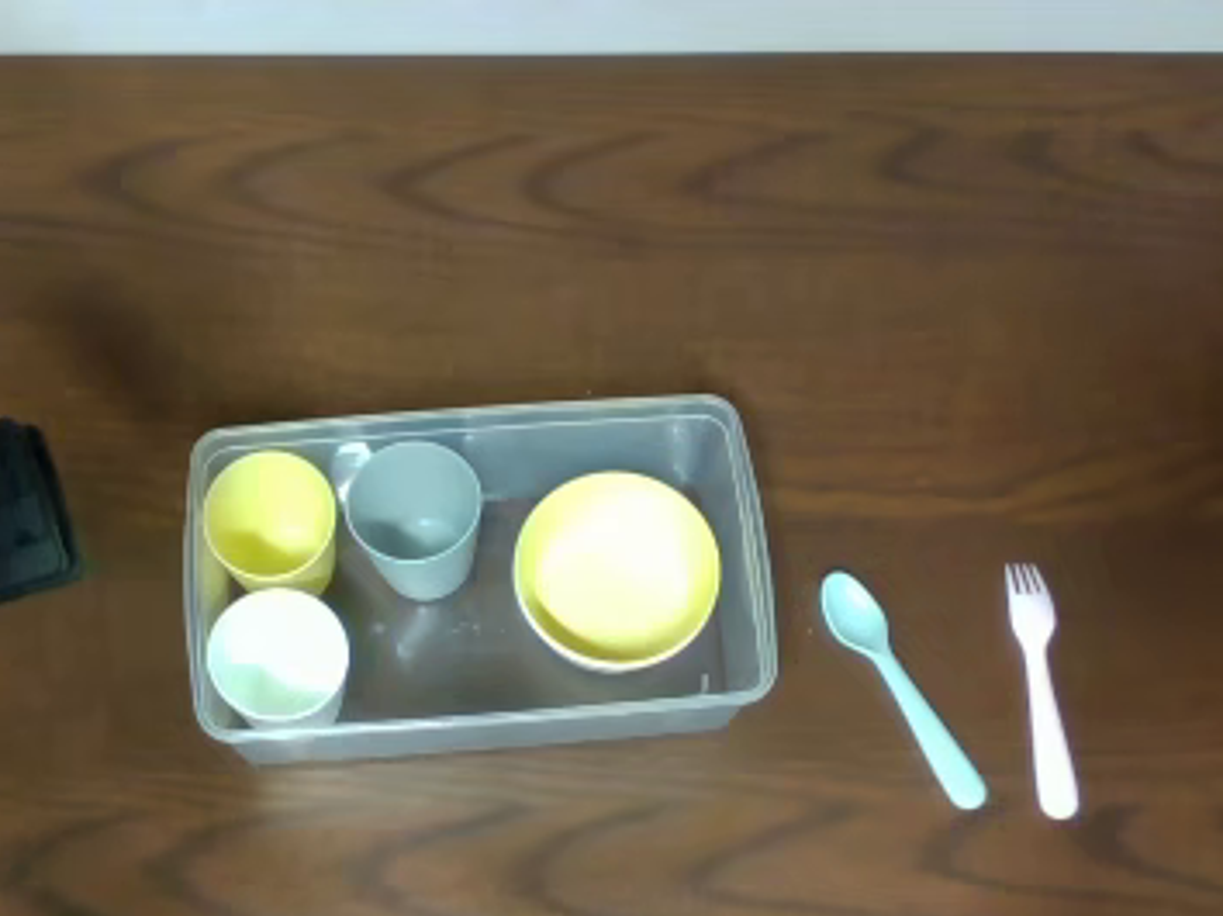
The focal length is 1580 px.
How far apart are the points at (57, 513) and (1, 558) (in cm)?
3.3
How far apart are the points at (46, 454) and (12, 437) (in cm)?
2.8
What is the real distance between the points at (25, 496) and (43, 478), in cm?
2.3
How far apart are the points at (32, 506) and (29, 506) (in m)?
0.001
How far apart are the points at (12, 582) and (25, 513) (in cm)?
2.8
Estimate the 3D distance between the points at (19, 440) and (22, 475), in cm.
1.4
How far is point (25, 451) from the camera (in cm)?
62.4
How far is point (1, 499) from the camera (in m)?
0.62
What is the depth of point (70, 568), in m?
0.64
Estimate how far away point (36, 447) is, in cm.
65.1
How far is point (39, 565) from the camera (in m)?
0.62
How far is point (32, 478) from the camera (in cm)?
62.4
